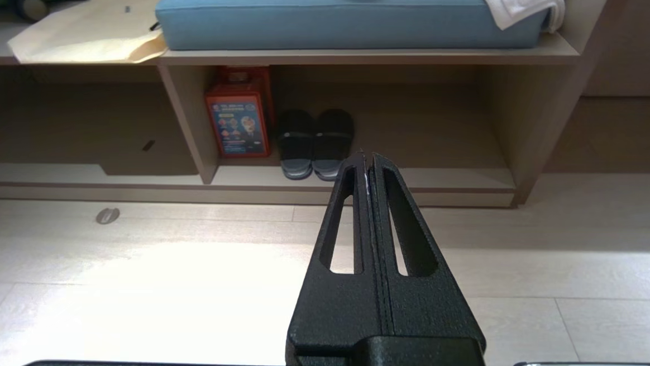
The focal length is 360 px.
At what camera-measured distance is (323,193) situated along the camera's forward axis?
936 millimetres

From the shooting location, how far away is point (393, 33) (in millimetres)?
661

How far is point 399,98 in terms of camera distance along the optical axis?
118.3 cm

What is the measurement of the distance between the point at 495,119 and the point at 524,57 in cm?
39.8

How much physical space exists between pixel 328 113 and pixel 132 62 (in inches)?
22.14

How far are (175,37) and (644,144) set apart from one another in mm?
1332

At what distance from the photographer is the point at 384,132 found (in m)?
1.065

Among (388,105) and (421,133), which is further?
(388,105)

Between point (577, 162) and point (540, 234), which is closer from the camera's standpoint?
point (540, 234)

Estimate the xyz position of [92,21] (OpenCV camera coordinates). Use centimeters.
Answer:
(-51.0, -35.5, 80.5)

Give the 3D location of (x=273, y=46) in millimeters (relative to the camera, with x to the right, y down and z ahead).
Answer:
(-97, -260, 693)

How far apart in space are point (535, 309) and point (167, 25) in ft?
3.056

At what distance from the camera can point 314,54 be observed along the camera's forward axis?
0.684 metres

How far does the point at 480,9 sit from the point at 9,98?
1.480 m

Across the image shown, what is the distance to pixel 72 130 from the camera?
1.142 m

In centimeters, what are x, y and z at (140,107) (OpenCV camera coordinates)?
(-60.9, -25.2, 121.1)

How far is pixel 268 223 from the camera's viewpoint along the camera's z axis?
3.099 feet

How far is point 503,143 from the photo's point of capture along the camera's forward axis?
96.7 cm

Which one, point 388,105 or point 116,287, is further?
point 388,105

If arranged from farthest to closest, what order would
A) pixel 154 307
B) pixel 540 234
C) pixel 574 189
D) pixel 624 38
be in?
pixel 624 38, pixel 574 189, pixel 540 234, pixel 154 307

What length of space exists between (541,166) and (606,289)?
0.983 feet

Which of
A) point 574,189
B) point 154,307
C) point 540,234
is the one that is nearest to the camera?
point 154,307

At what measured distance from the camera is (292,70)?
1.238 meters
